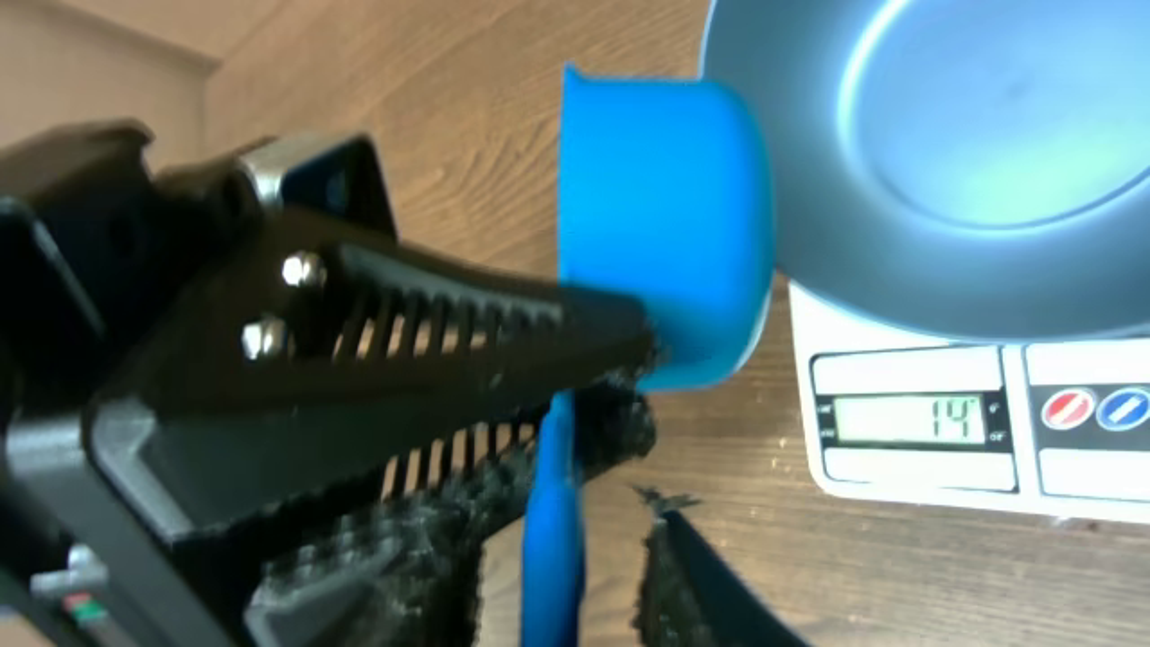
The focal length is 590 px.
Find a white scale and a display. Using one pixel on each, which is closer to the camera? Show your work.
White scale: at (992, 428), depth: about 21.3 cm
Display: at (888, 419), depth: about 23.4 cm
Comparison: 21.3 < 23.4
Answer: white scale
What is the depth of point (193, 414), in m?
0.071
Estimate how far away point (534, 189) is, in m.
0.383
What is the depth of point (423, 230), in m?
0.455
